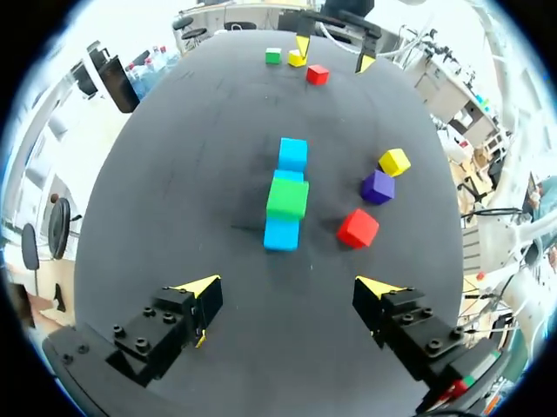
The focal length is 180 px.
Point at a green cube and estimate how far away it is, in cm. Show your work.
Pixel: (287, 201)
Edge pixels: (269, 196), (306, 202)
Size in pixels = sqrt((306 - 269)**2 + (202 - 196)**2) = 37 px
True size ~ 3.0 cm
Depth = focal length * true size / size in pixels = 180 * 3.0 / 37 = 14.6 cm
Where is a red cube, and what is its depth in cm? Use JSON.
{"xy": [318, 74], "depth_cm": 26.1}
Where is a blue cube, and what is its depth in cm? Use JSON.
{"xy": [292, 154], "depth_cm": 19.3}
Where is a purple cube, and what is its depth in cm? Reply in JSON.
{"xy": [378, 187], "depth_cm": 19.3}
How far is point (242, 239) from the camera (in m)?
0.189
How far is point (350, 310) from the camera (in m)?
0.176
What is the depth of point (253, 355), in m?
0.149
